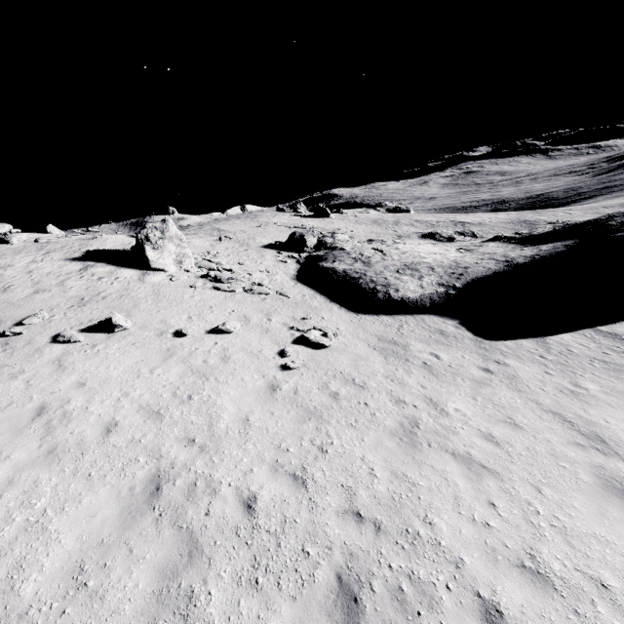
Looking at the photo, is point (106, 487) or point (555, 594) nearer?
point (555, 594)

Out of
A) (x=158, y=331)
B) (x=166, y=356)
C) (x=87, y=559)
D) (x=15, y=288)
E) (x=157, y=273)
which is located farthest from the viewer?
(x=157, y=273)

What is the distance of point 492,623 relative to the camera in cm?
425

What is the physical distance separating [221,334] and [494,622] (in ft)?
36.8

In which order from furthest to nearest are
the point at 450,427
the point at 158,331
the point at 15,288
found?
the point at 15,288, the point at 158,331, the point at 450,427

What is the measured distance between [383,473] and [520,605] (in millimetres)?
2803

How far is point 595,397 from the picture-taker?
9.62 metres

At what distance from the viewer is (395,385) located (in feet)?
33.6

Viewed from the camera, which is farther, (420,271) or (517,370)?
(420,271)

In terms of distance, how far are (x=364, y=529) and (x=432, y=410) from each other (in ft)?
14.2

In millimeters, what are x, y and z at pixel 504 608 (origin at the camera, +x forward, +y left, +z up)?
(4402, -2717, -4189)

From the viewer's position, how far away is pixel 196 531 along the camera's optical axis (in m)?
5.49

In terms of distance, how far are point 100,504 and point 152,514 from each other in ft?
3.46

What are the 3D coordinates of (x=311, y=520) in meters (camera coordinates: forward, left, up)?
(5.73, 0.01, -3.83)

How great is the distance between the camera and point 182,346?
11781mm

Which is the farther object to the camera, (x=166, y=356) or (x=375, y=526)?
(x=166, y=356)

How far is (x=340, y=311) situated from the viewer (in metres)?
17.4

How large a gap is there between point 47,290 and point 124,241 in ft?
31.6

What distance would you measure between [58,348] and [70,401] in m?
3.47

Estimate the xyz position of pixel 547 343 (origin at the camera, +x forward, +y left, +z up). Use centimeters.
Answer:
(1384, -1044, -141)

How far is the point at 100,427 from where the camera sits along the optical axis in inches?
303

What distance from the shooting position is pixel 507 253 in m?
21.3

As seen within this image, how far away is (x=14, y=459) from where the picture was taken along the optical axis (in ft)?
22.0
